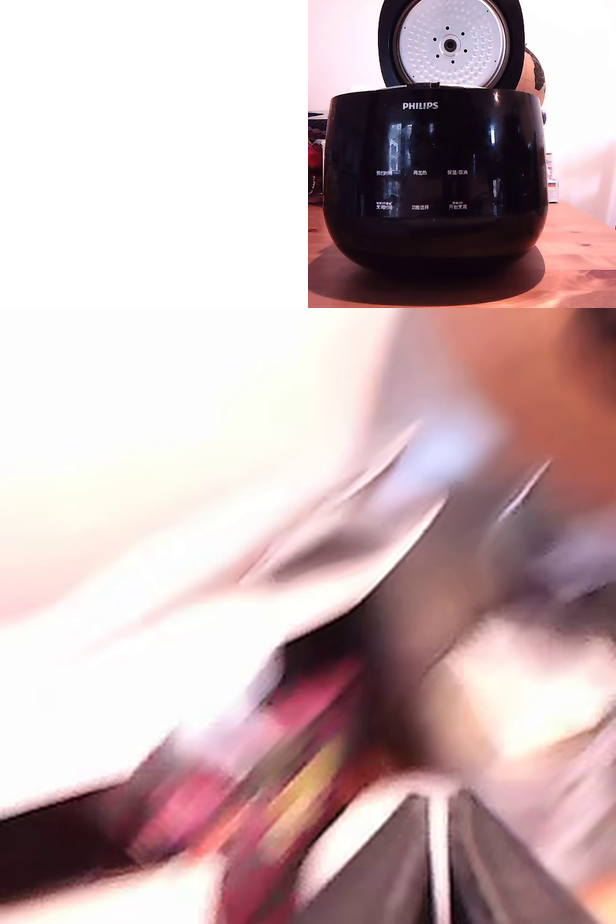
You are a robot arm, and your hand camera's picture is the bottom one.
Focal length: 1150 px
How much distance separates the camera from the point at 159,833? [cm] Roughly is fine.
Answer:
56 cm, roughly.
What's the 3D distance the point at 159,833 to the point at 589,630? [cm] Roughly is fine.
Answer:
25 cm or so.
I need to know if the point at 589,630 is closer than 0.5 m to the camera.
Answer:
no
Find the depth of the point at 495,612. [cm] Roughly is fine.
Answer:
Somewhere near 65 cm.
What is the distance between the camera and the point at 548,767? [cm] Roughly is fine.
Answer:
Estimated at 58 cm.
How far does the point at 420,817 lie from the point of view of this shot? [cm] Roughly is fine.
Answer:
Roughly 12 cm.
